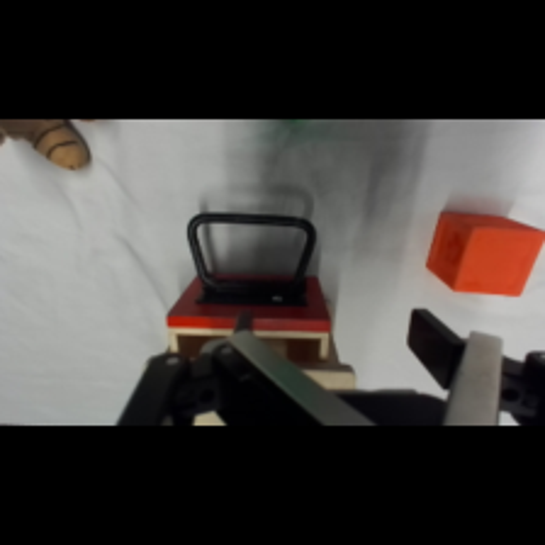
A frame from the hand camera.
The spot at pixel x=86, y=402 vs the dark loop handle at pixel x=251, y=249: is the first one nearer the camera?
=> No
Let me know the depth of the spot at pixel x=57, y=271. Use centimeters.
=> 30.1 cm
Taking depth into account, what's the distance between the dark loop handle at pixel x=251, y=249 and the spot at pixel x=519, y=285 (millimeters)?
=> 229 mm
